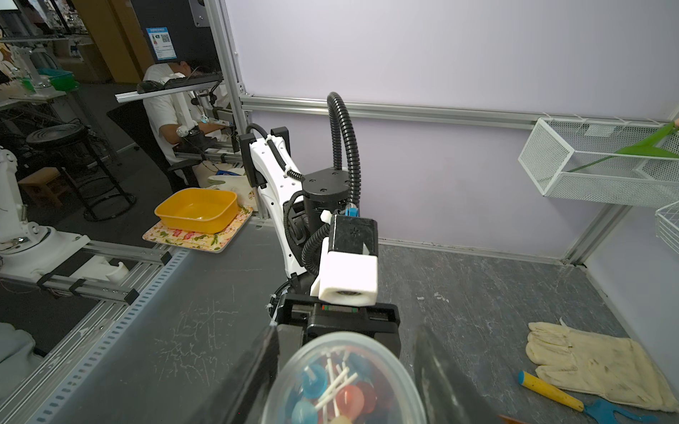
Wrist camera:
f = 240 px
Of the candies at pixel column 343, row 394 and point column 433, row 116, the more remote from the camera is point column 433, row 116.
The estimated distance from point column 329, row 198 to the candies at pixel column 343, row 394 is 6.3 inches.
The scene depth at point column 306, row 157 is 28.0 inches.
Point column 197, row 124 appears at a camera distance of 46.2 inches.
Comparing point column 192, row 44 and point column 329, row 198, the more distant object is point column 192, row 44.
The difference in camera distance, point column 535, row 292 minus point column 508, row 88, is 4.6 inches.
